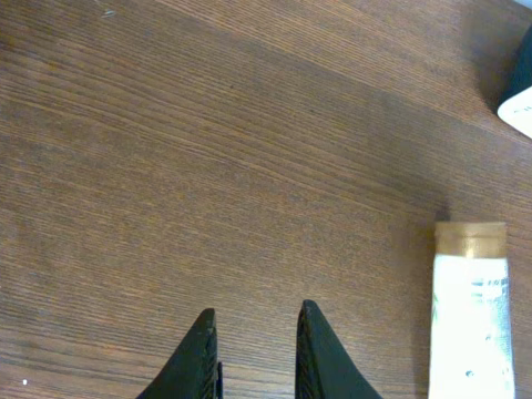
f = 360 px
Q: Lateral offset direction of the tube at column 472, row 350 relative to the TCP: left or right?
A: Right.
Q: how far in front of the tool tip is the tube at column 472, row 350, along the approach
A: About 12.1 centimeters along the axis.
